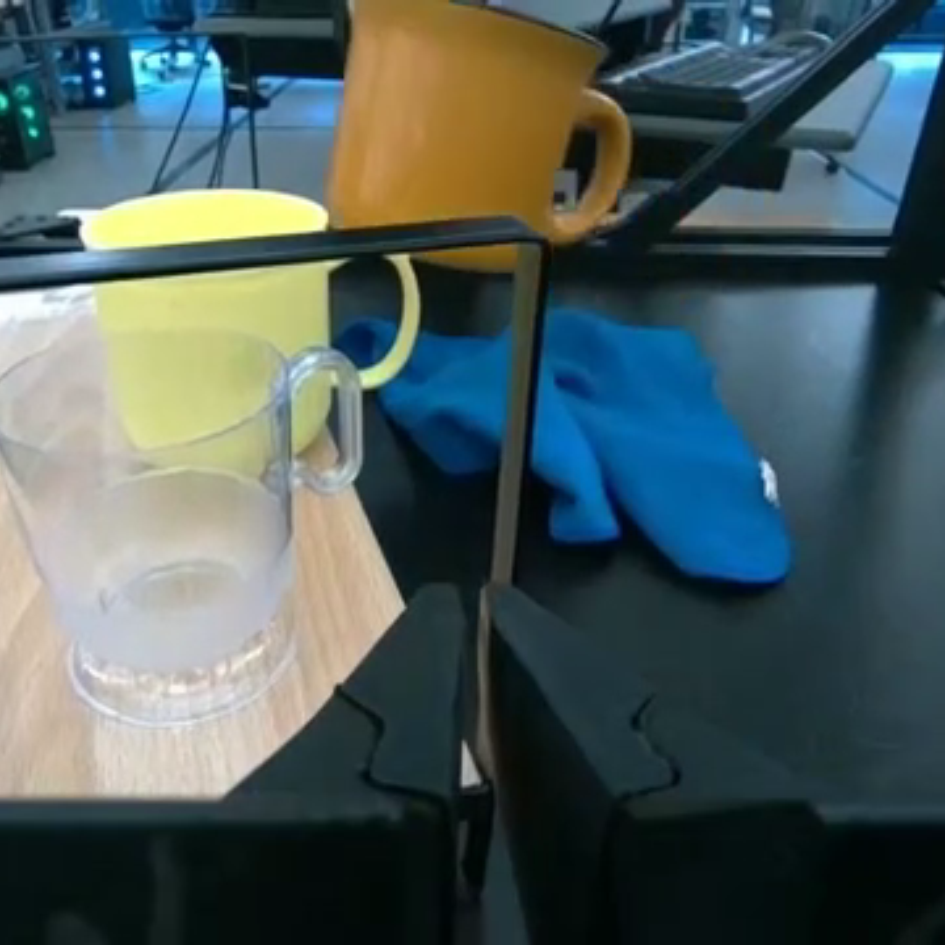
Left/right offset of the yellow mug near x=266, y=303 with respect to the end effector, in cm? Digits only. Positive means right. -5.4
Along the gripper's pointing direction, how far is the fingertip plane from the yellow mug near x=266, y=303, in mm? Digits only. 200
